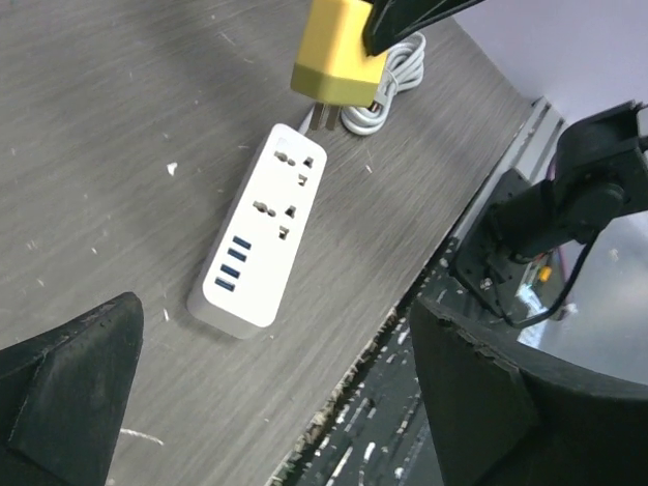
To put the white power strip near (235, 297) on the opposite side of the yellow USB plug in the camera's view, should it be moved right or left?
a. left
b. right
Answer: b
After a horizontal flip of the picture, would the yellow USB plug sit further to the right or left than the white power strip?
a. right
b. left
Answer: b
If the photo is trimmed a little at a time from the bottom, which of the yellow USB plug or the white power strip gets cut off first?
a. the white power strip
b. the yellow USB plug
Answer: a
